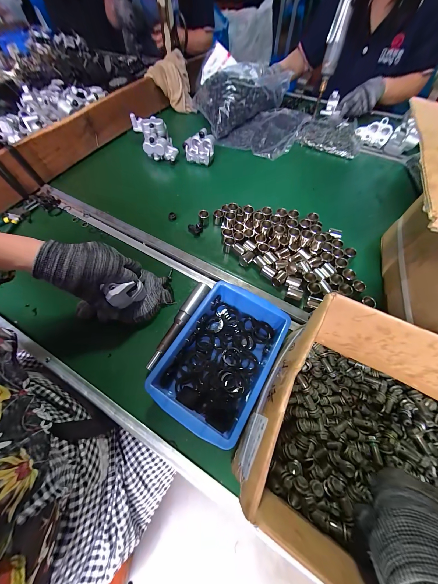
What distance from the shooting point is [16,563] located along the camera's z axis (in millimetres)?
128

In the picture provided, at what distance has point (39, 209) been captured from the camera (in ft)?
1.64

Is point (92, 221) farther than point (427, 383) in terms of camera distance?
Yes

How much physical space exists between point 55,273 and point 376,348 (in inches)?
16.65

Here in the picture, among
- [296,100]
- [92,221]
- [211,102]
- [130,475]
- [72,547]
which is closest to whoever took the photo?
[72,547]

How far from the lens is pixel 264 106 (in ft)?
2.14

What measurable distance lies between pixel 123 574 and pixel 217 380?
82.5 centimetres

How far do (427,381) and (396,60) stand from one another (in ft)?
3.48

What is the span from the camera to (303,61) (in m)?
0.84

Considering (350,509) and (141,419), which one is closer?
(350,509)

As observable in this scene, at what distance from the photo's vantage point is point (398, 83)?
26.47 inches

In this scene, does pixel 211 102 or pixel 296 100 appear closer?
pixel 211 102

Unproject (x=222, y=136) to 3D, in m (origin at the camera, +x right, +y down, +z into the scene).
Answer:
(0.010, -0.513, 0.670)

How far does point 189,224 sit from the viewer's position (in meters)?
0.48

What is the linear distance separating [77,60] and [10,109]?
1.015 ft

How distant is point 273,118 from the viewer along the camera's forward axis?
0.64 m

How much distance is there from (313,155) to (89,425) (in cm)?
86.8

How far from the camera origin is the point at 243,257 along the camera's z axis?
1.384 ft

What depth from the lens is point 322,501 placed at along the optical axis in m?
0.22

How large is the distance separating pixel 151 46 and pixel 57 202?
3.782 ft

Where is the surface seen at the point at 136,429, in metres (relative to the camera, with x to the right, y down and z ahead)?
(-0.120, 0.201, 0.296)

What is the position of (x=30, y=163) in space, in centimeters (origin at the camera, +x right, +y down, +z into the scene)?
(-45.9, -31.2, 49.3)

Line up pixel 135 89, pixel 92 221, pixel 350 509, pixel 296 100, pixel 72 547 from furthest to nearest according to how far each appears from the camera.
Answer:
pixel 296 100 > pixel 135 89 > pixel 92 221 > pixel 72 547 > pixel 350 509
